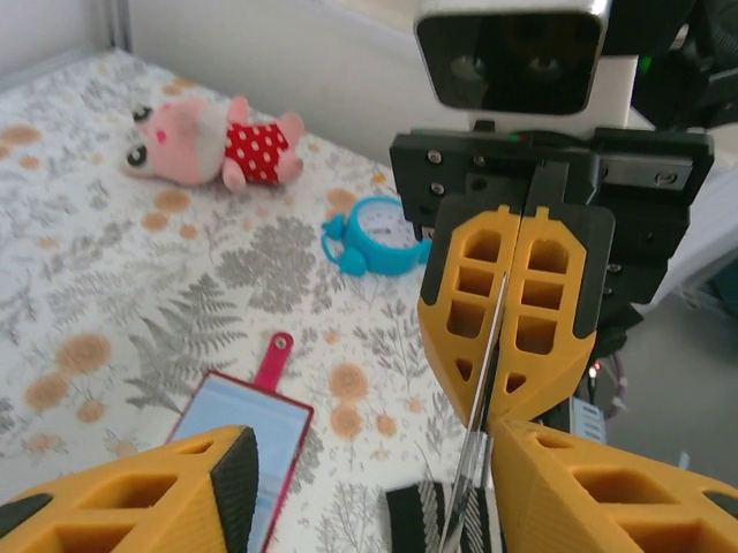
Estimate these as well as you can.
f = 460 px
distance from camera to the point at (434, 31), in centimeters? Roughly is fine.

~11 cm

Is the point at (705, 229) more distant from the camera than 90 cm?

no

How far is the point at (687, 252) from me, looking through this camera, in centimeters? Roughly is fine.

~37 cm

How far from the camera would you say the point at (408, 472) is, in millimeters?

~402 mm

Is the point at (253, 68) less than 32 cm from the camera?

no

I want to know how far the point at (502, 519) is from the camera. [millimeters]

~88 mm

